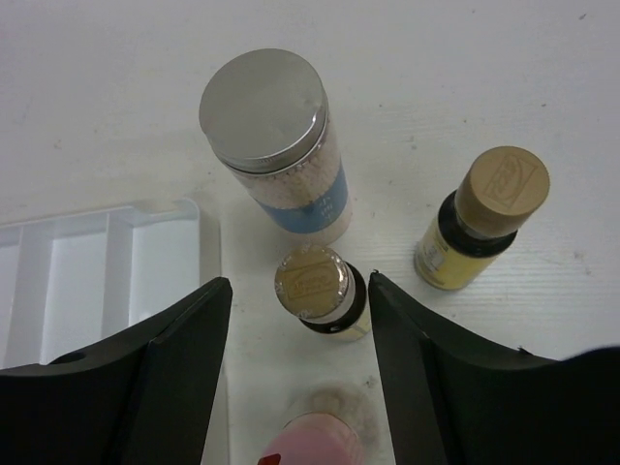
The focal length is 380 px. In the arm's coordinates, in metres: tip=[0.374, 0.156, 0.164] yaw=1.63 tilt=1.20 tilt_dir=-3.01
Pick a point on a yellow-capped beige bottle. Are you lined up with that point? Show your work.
Yellow-capped beige bottle: at (320, 288)
Going straight down, the gripper lands at: (298, 285)
Gap right in the picture ~ 0.010 m
Gap up in the picture ~ -0.004 m
Picture right, in the arm's axes = (cos(yaw), sin(yaw)) = (cos(1.63), sin(1.63)) = (-0.059, 0.998)
Picture up, in the arm's axes = (-sin(yaw), cos(yaw)) = (-0.998, -0.059)
Move = gap right * picture right + gap up * picture up = 0.010 * (-0.059, 0.998) + (-0.004) * (-0.998, -0.059) = (0.003, 0.010) m
New position = tip + move = (0.374, 0.156) + (0.003, 0.010) = (0.377, 0.166) m
Distance to move = sqrt(0.003**2 + 0.010**2) = 0.010 m
Lined up (within 0.02 m)? 0.010 < 0.02, so yes
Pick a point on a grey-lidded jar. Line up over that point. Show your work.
Grey-lidded jar: at (265, 125)
Going straight down, the gripper lands at: (298, 285)
Gap right in the picture ~ -0.012 m
Gap up in the picture ~ 0.068 m
Picture right, in the arm's axes = (cos(yaw), sin(yaw)) = (cos(1.63), sin(1.63)) = (-0.059, 0.998)
Picture up, in the arm's axes = (-sin(yaw), cos(yaw)) = (-0.998, -0.059)
Move = gap right * picture right + gap up * picture up = -0.012 * (-0.059, 0.998) + 0.068 * (-0.998, -0.059) = (-0.067, -0.016) m
New position = tip + move = (0.374, 0.156) + (-0.067, -0.016) = (0.307, 0.140) m
Distance to move = sqrt((-0.067)**2 + (-0.016)**2) = 0.069 m
Lined up before the move (within 0.02 m)? 0.069 >= 0.02, so no
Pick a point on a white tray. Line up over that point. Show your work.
White tray: at (84, 275)
Going straight down, the gripper lands at: (298, 285)
Gap right in the picture ~ -0.220 m
Gap up in the picture ~ 0.044 m
Picture right, in the arm's axes = (cos(yaw), sin(yaw)) = (cos(1.63), sin(1.63)) = (-0.059, 0.998)
Picture up, in the arm's axes = (-sin(yaw), cos(yaw)) = (-0.998, -0.059)
Move = gap right * picture right + gap up * picture up = -0.220 * (-0.059, 0.998) + 0.044 * (-0.998, -0.059) = (-0.031, -0.222) m
New position = tip + move = (0.374, 0.156) + (-0.031, -0.222) = (0.343, -0.066) m
Distance to move = sqrt((-0.031)**2 + (-0.222)**2) = 0.224 m
Lined up before the move (within 0.02 m)? 0.224 >= 0.02, so no
